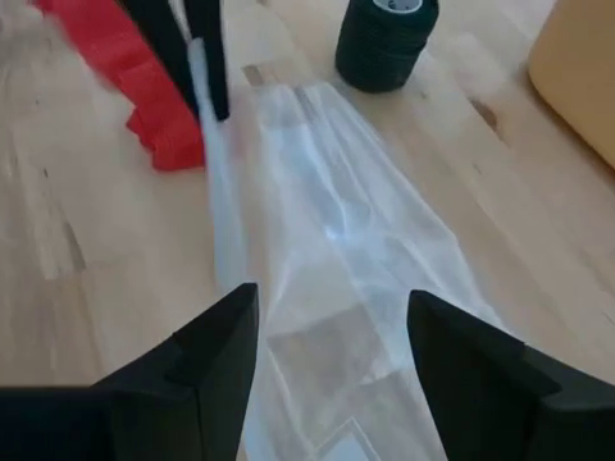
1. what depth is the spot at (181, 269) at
About 19.4 cm
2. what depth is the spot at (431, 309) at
About 9.2 cm
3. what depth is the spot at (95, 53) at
About 24.6 cm
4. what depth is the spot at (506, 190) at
About 24.4 cm
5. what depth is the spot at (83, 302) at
About 18.0 cm
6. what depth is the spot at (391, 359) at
About 18.9 cm
